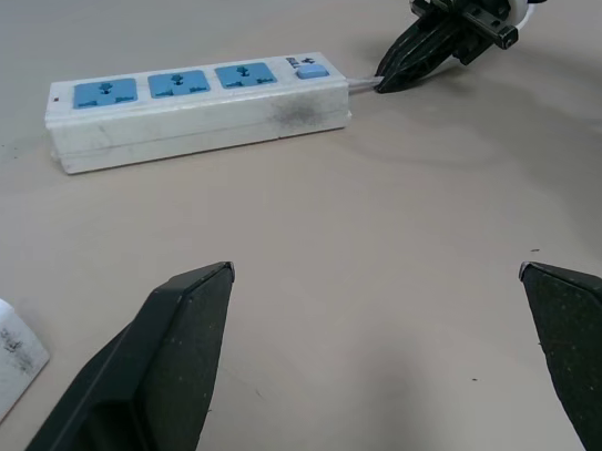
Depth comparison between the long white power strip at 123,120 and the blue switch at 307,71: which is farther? The blue switch is further away.
